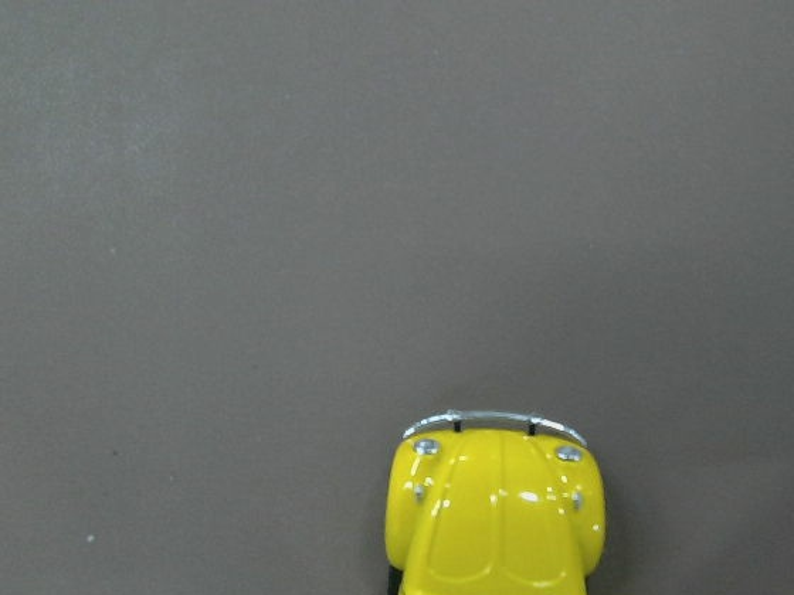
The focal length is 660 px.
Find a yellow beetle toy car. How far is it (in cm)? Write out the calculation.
Position in the image: (495, 524)
Edge pixels: (386, 545), (604, 545)
Apparent span = 604 - 386 = 218 px
Physical span ≈ 4.8 cm
Depth = focal length * physical span / apparent span = 660 * 4.8 / 218 = 14.5 cm
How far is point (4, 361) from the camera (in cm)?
16.8
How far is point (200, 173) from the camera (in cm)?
17.5
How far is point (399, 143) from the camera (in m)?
0.177
